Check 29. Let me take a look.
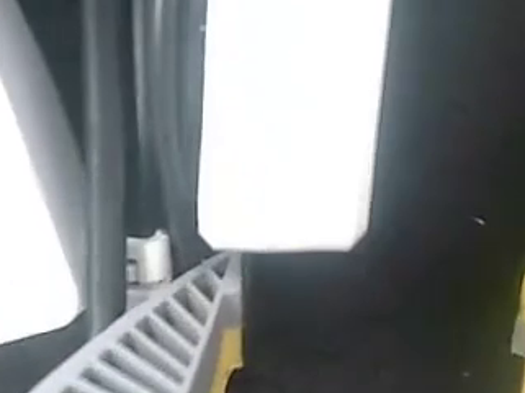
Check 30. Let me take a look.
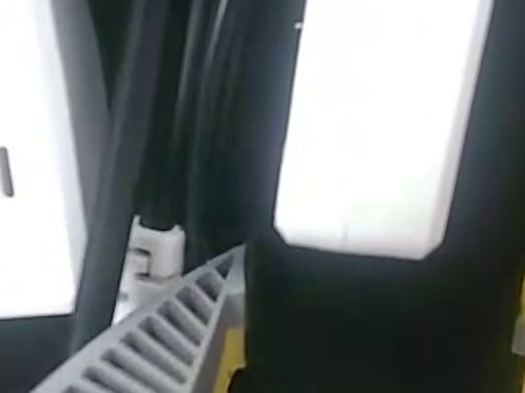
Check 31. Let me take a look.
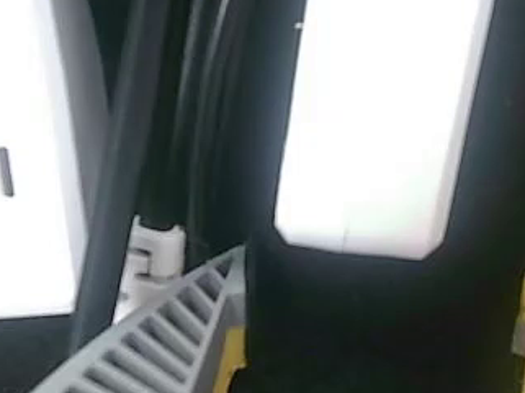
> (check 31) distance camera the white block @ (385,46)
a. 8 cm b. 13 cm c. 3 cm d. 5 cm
a
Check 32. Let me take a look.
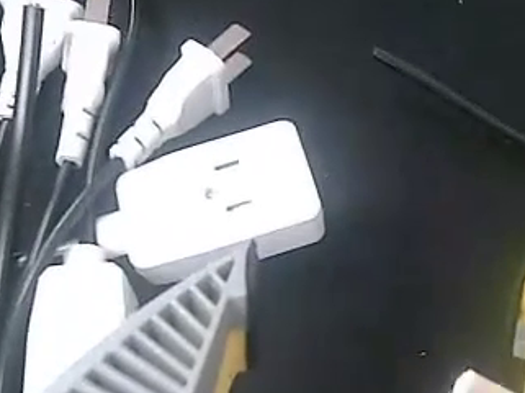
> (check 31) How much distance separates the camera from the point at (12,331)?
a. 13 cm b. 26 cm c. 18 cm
a
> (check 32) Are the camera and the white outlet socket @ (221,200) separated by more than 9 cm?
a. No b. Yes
b
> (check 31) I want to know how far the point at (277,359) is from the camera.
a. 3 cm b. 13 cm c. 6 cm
b
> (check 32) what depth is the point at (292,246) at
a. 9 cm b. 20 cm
b
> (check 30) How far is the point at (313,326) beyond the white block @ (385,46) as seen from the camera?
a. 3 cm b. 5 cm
b
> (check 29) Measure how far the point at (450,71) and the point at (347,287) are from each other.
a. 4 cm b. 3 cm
a
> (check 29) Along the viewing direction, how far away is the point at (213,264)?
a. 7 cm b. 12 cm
b
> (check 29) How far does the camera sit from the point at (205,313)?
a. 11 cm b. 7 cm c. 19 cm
a
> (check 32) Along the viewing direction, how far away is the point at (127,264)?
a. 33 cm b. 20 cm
b
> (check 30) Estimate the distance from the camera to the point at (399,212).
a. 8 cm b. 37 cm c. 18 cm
a
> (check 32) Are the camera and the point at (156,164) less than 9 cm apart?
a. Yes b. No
b
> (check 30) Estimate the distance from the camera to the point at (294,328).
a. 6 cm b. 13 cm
b
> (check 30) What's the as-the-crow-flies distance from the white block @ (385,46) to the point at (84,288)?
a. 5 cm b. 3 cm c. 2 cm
a
